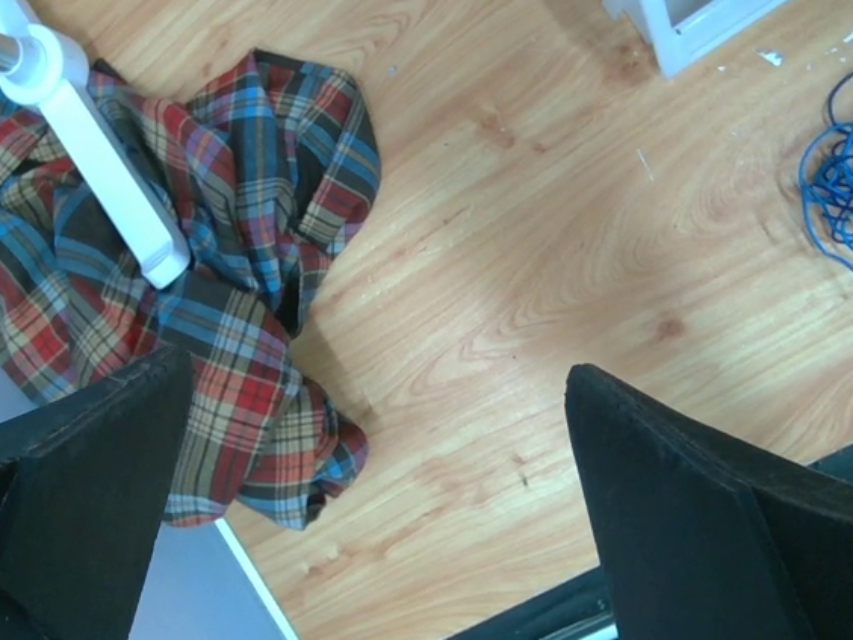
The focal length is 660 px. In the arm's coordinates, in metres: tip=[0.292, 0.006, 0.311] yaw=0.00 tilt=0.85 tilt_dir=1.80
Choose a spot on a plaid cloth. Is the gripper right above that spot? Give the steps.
Plaid cloth: at (257, 162)
Spot straight below the gripper: (489, 295)
Gap right in the image ≈ -0.143 m
Gap up in the image ≈ 0.082 m
Image right, in the arm's axes = (cos(yaw), sin(yaw)) = (cos(0.00), sin(0.00)) = (1.000, 0.000)
Image up, in the arm's axes = (-sin(yaw), cos(yaw)) = (0.000, 1.000)
Move = gap right × image right + gap up × image up = -0.143 × (1.000, 0.000) + 0.082 × (0.000, 1.000) = (-0.143, 0.082) m
New position = tip + move = (0.292, 0.006) + (-0.143, 0.082) = (0.149, 0.088) m
Distance to move = √((-0.143)² + 0.082²) = 0.165 m
Lined up (within 0.02 m)? 0.165 ≥ 0.02, so no
